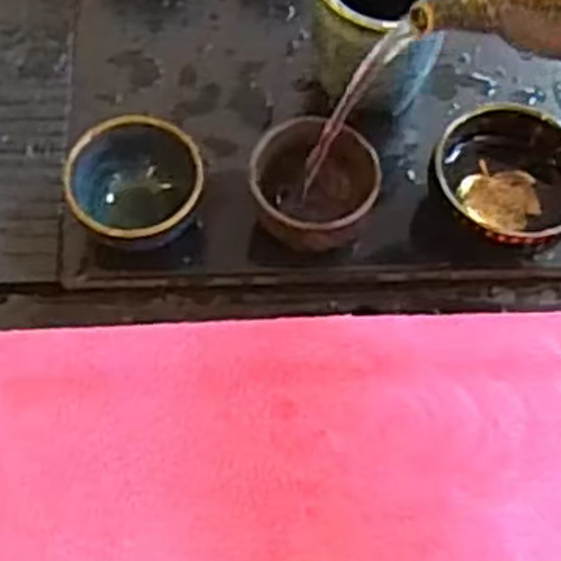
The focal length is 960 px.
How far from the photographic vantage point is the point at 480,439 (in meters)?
0.419

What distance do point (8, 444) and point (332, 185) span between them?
193mm

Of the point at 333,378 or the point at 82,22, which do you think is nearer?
the point at 333,378

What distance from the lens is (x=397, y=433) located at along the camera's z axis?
0.418 metres

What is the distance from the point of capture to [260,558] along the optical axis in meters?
0.393

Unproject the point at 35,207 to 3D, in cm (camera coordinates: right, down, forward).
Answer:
(-12.2, -3.6, 47.5)

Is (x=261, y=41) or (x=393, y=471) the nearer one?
(x=393, y=471)

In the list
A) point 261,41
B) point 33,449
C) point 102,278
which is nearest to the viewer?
point 33,449

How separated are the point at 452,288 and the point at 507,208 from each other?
0.157 feet

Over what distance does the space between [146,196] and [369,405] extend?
0.482 ft

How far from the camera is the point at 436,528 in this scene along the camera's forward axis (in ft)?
1.315

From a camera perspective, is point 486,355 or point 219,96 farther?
point 219,96

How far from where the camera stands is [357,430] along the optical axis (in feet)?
1.370

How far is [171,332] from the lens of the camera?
0.431m

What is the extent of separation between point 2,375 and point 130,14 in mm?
229

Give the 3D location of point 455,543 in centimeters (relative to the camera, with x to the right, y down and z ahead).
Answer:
(7.2, 10.8, 40.0)

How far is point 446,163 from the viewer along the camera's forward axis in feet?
1.512

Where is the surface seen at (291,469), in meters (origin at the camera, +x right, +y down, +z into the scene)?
(0.005, 0.079, 0.409)

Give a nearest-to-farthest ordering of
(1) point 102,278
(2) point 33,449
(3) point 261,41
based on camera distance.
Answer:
1. (2) point 33,449
2. (1) point 102,278
3. (3) point 261,41

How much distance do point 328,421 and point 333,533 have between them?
0.047 m

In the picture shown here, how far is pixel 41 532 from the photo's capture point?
0.392 m

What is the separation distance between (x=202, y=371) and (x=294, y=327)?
0.152ft

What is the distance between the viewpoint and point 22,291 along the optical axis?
46.6cm
